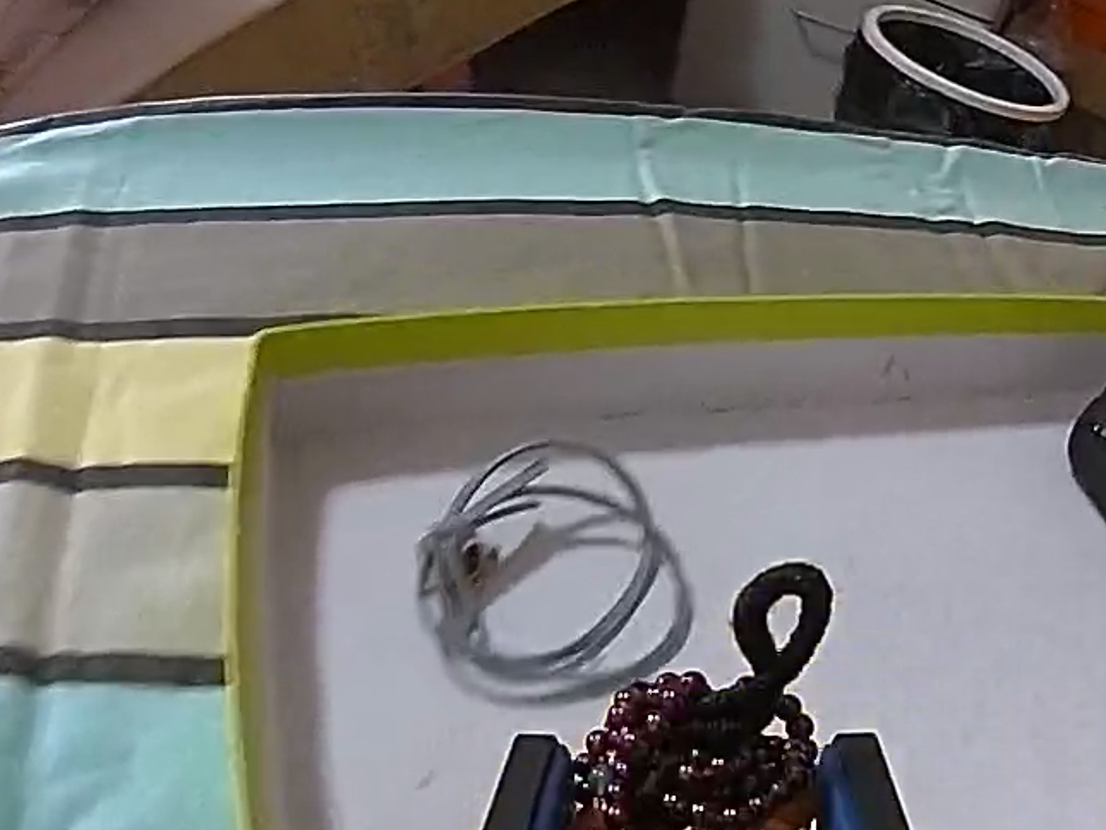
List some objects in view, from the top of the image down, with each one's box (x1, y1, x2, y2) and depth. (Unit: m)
black trash bin: [835, 5, 1072, 149]; 0.999 m
grey cable: [417, 439, 693, 703]; 0.233 m

